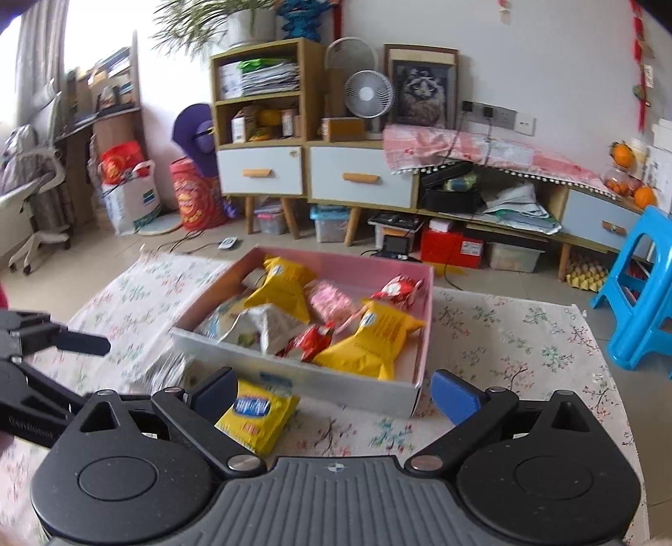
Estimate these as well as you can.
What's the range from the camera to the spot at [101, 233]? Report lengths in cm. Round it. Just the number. 151
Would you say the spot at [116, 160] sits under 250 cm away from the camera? yes
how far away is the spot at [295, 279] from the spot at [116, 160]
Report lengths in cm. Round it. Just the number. 154
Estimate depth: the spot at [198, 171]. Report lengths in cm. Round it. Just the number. 119
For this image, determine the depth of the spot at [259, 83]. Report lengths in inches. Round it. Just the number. 35
